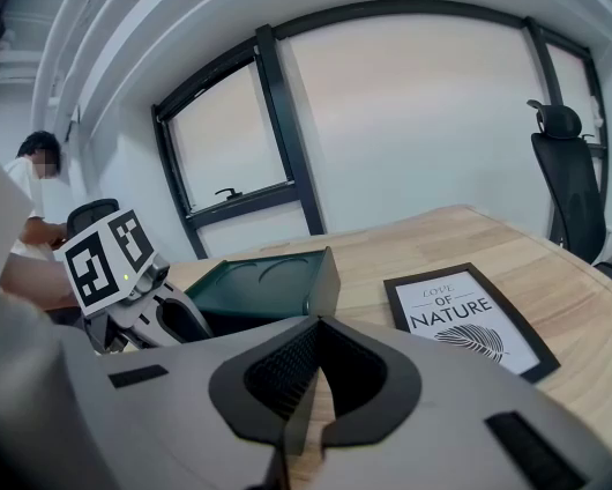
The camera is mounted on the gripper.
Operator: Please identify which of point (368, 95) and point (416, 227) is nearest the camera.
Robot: point (416, 227)
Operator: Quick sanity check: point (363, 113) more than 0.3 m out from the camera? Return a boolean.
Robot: True
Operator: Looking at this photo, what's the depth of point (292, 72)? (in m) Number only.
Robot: 0.627
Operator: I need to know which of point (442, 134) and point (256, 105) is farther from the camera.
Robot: point (256, 105)
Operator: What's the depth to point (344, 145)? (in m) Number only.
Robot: 0.732
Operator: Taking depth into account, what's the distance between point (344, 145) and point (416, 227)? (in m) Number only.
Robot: 0.543
